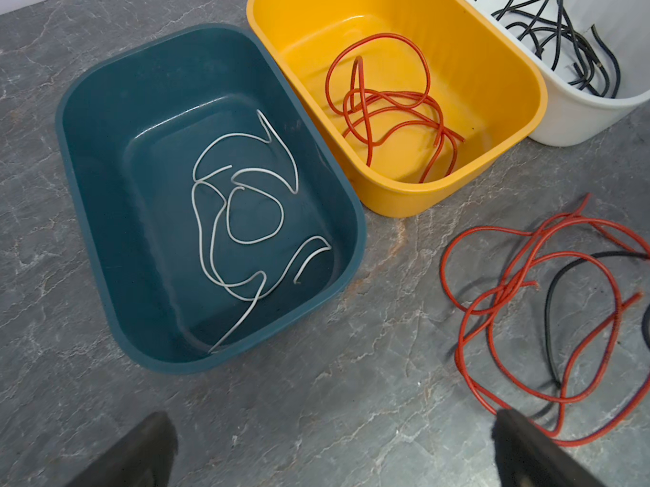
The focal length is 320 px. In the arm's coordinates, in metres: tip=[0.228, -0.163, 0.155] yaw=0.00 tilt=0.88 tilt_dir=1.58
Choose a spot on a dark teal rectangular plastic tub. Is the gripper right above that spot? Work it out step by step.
Dark teal rectangular plastic tub: at (146, 108)
Where the gripper would land: (325, 415)
Gap right in the image ~ -0.160 m
Gap up in the image ~ 0.237 m
Image right, in the arm's axes = (cos(yaw), sin(yaw)) = (cos(0.00), sin(0.00)) = (1.000, 0.000)
Image up, in the arm's axes = (-sin(yaw), cos(yaw)) = (0.000, 1.000)
Move = gap right * image right + gap up * image up = -0.160 * (1.000, 0.000) + 0.237 * (0.000, 1.000) = (-0.160, 0.237) m
Goal = tip + move = (0.228, -0.163) + (-0.160, 0.237) = (0.068, 0.074) m
Length of the move = sqrt((-0.160)**2 + 0.237**2) = 0.286 m
Lined up (within 0.02 m)? 0.286 >= 0.02, so no
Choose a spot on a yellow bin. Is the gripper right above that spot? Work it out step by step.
Yellow bin: at (316, 9)
Where the gripper would land: (325, 415)
Gap right in the image ~ -0.007 m
Gap up in the image ~ 0.350 m
Image right, in the arm's axes = (cos(yaw), sin(yaw)) = (cos(0.00), sin(0.00)) = (1.000, 0.000)
Image up, in the arm's axes = (-sin(yaw), cos(yaw)) = (0.000, 1.000)
Move = gap right * image right + gap up * image up = -0.007 * (1.000, 0.000) + 0.350 * (0.000, 1.000) = (-0.007, 0.350) m
Goal = tip + move = (0.228, -0.163) + (-0.007, 0.350) = (0.221, 0.187) m
Length of the move = sqrt((-0.007)**2 + 0.350**2) = 0.350 m
Lined up (within 0.02 m)? 0.350 >= 0.02, so no
